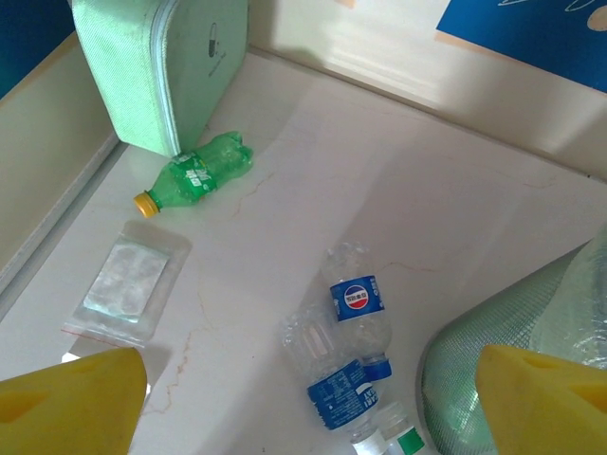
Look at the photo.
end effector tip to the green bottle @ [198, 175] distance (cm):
40.0
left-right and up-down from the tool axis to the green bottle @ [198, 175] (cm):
13.4 to the left, then 7.0 down
